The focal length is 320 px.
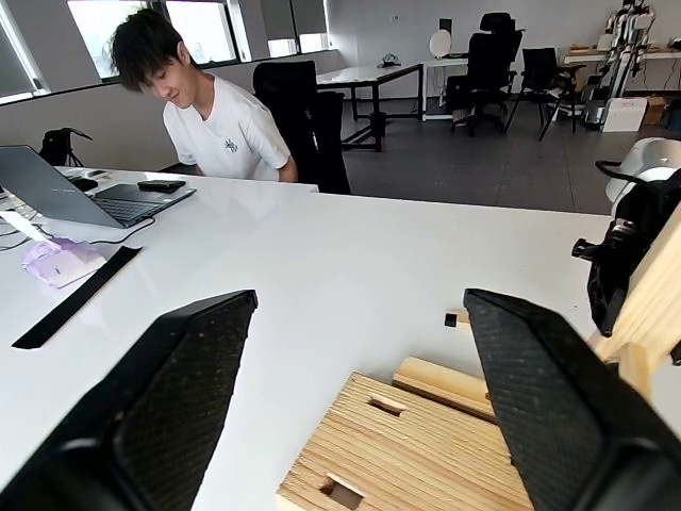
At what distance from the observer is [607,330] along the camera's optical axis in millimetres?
215

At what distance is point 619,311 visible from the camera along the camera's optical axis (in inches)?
8.29

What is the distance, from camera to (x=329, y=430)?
0.949ft

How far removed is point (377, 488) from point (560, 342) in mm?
241

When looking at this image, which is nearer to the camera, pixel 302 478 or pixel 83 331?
pixel 302 478

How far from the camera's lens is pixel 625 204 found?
10.62 inches

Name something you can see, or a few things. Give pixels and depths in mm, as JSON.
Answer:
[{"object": "laptop", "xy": [77, 194], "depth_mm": 709}]

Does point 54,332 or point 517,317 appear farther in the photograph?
point 54,332

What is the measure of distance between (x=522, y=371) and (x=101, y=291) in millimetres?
693

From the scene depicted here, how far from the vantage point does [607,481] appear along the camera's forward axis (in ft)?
0.155

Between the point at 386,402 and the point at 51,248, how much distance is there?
0.642 metres

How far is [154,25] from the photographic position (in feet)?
2.808

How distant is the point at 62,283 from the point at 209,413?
72.0 cm

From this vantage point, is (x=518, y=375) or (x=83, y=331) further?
(x=83, y=331)

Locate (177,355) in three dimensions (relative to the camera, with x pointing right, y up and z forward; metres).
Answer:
(-0.033, -0.015, 0.061)

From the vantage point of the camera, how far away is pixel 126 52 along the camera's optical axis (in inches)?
33.55

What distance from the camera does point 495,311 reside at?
0.081m

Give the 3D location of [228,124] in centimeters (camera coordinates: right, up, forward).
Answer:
(-38.5, 48.2, 101.9)
